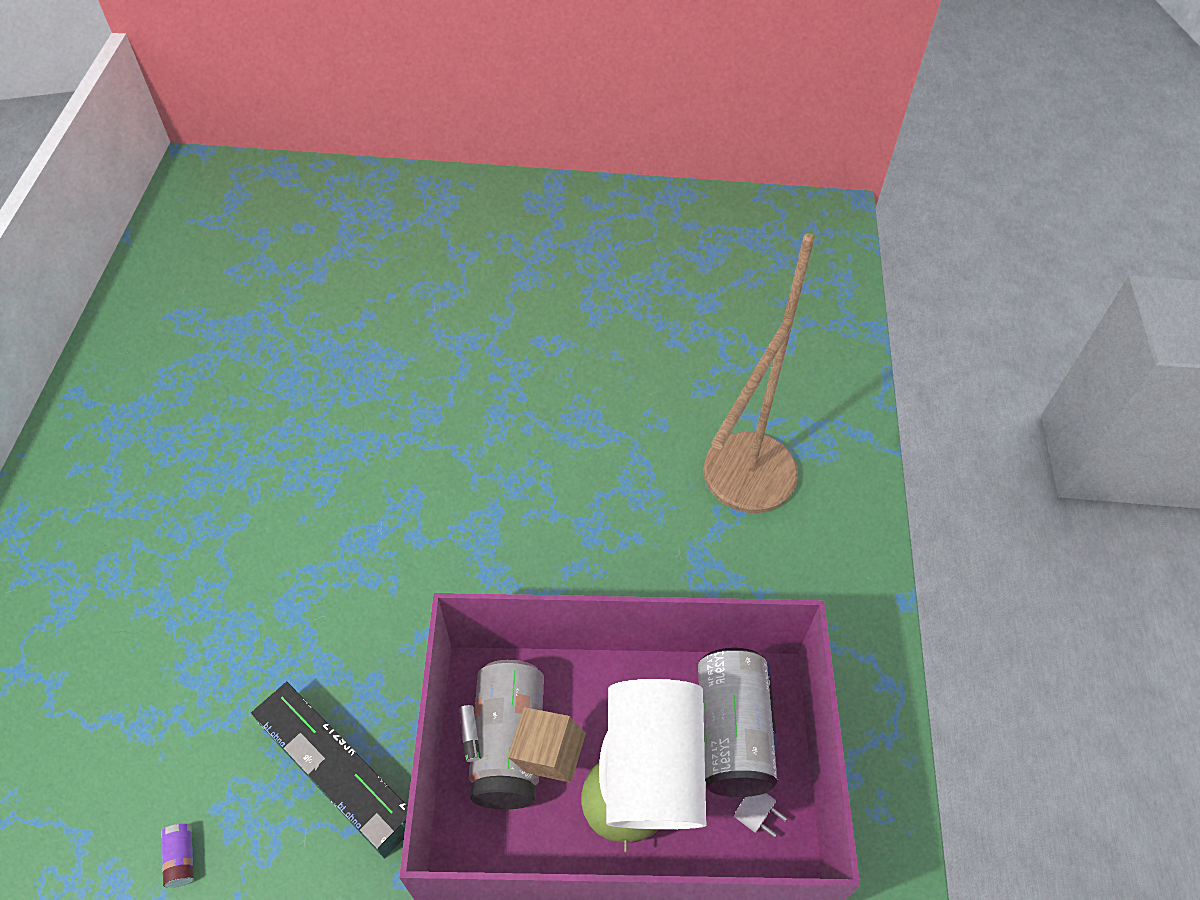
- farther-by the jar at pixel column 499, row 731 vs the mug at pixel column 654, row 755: 128mm
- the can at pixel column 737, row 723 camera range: 897mm
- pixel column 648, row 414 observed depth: 1249mm
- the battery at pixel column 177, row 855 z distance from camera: 919mm
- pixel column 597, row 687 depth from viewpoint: 1041mm
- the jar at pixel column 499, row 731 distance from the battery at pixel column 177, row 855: 313mm
